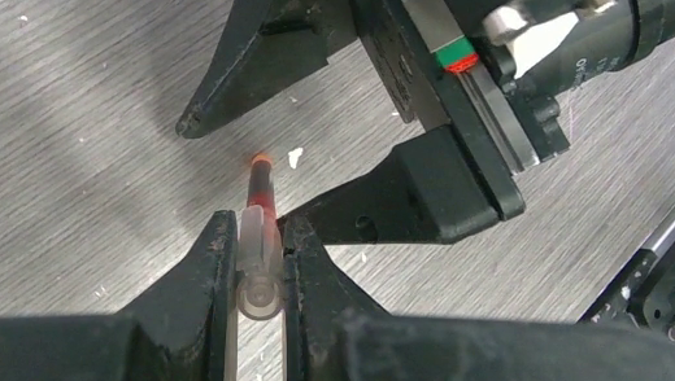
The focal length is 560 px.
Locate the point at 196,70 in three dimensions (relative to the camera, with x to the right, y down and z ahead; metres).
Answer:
(-0.063, -0.053, 0.241)

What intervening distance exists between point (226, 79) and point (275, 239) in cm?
6.9

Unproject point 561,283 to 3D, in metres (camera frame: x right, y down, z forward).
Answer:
(0.134, 0.056, 0.362)

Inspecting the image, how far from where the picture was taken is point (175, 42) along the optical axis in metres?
0.236

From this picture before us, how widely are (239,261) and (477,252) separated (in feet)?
0.736

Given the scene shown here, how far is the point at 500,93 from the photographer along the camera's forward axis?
5.31 inches

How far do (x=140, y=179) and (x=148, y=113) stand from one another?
0.029 meters

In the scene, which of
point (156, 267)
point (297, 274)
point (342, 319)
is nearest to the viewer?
point (342, 319)

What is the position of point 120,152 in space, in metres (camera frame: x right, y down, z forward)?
(-0.091, -0.016, 0.225)

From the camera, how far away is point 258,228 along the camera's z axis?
14.1cm

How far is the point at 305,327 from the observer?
0.079m

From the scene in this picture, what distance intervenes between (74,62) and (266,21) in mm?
102

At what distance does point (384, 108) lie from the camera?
11.56 inches

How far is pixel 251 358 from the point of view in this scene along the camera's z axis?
258 mm

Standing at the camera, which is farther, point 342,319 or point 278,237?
point 278,237

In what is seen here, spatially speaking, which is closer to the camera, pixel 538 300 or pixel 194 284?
pixel 194 284

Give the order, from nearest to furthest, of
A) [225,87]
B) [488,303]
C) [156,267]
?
[225,87] → [156,267] → [488,303]

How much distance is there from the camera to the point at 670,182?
0.418 meters

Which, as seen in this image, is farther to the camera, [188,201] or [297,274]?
[188,201]

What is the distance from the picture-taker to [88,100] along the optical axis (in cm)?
21.8

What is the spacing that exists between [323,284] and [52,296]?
6.36 inches

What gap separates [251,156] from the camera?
25.6 centimetres

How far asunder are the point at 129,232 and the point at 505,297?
8.56 inches
